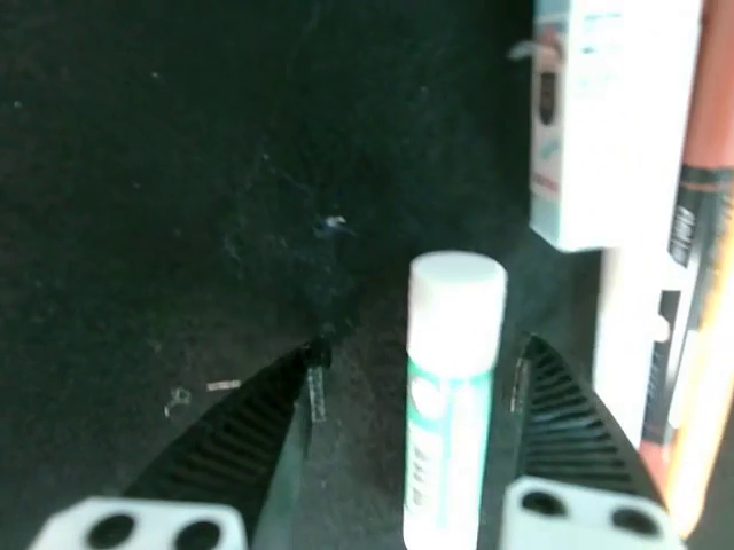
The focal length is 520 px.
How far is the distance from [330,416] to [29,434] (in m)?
0.086

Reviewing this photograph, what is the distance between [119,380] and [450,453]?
93 millimetres

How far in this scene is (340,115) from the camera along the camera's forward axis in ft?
0.421

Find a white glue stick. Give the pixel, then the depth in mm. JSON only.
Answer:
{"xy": [453, 332], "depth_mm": 122}

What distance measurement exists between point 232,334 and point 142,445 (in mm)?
45

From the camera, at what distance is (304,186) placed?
0.439 feet

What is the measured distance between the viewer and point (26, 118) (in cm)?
11.9

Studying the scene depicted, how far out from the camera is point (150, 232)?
13.3 centimetres

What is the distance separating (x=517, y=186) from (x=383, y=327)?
0.054 m

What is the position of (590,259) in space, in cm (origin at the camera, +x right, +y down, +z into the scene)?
(6.6, -0.2, 15.2)

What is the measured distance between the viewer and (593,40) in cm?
10.4

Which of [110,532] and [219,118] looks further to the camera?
[219,118]

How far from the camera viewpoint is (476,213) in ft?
0.468

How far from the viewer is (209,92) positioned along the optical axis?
12.2 cm

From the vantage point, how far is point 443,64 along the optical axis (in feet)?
0.418

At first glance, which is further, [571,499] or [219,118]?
[219,118]

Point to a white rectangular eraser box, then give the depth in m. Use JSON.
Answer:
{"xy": [608, 114], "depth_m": 0.110}

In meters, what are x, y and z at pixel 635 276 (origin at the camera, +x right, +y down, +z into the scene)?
(0.067, 0.002, 0.129)

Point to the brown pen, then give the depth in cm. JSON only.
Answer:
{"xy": [702, 219], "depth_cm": 12.1}
